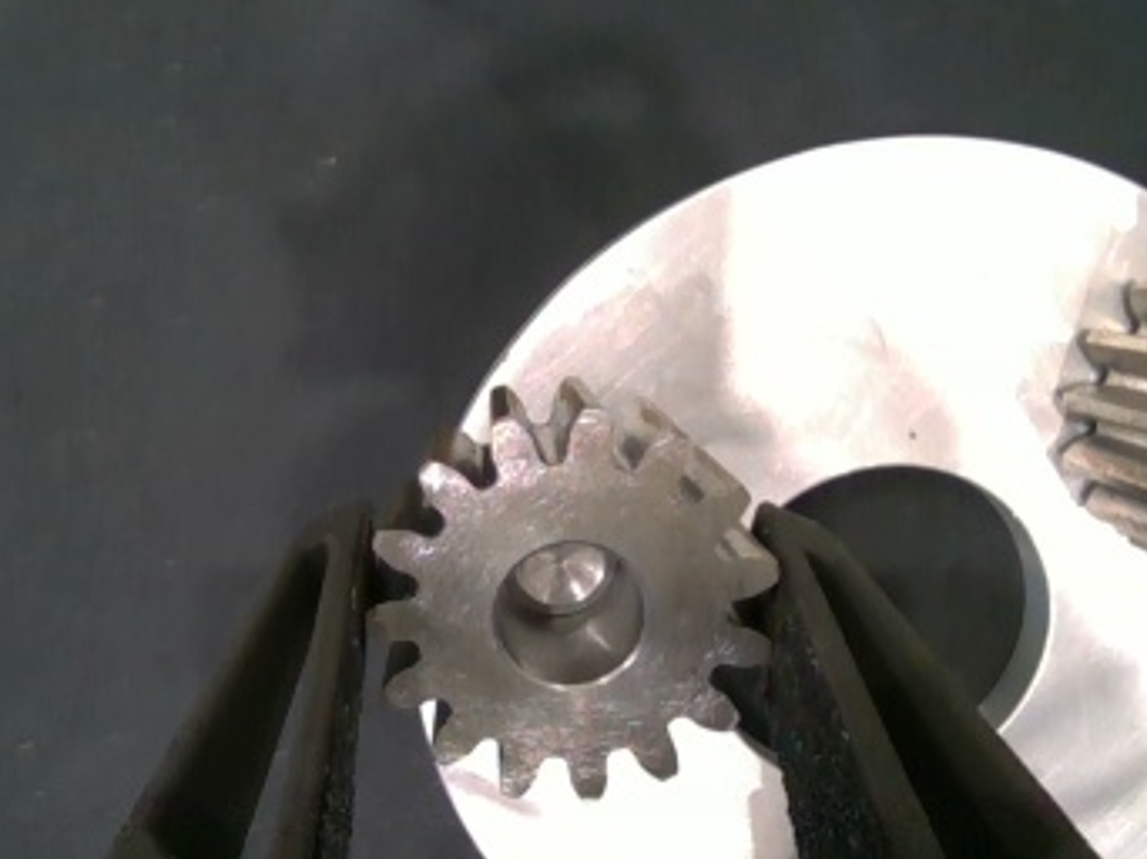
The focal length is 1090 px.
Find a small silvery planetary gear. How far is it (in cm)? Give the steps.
Position in the image: (635, 578)
Opposite edges: (437, 756), (698, 455)
Size in the image = sqrt((698 - 437)^2 + (756 - 455)^2) = 398 px
True size ≈ 4.2 cm
Distance = focal length * true size / size in the image = 1090 * 4.2 / 398 = 11.5 cm
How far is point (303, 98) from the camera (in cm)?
14.4
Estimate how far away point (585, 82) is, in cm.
14.5
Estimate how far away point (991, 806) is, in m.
0.083
